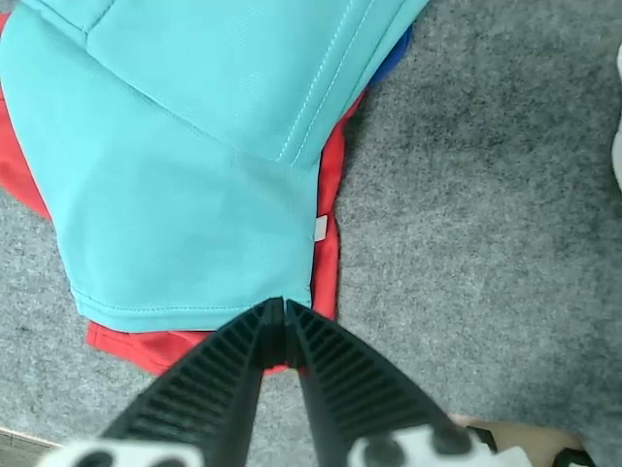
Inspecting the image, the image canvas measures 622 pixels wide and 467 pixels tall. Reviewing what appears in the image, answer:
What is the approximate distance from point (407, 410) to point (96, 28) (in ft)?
0.545

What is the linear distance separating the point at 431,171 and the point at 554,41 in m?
0.083

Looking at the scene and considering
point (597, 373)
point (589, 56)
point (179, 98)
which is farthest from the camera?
point (597, 373)

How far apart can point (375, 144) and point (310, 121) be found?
0.221 ft

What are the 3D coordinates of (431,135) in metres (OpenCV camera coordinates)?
(0.064, -0.051, 0.228)

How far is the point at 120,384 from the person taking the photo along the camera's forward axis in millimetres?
282

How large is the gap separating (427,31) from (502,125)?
60 millimetres

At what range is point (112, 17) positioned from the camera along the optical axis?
16.2cm

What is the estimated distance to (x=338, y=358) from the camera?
0.102m

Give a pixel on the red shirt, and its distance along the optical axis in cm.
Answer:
(330, 196), 22.2 cm

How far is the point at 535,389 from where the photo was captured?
9.56 inches

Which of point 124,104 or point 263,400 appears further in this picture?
point 263,400

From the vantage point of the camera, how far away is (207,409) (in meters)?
0.086

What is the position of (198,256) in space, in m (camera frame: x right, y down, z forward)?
(-0.054, 0.011, 0.212)

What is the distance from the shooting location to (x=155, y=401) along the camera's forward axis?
88mm

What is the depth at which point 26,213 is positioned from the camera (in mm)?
268

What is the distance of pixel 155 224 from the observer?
200 mm

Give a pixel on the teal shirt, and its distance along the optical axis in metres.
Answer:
(195,175), 0.185 metres
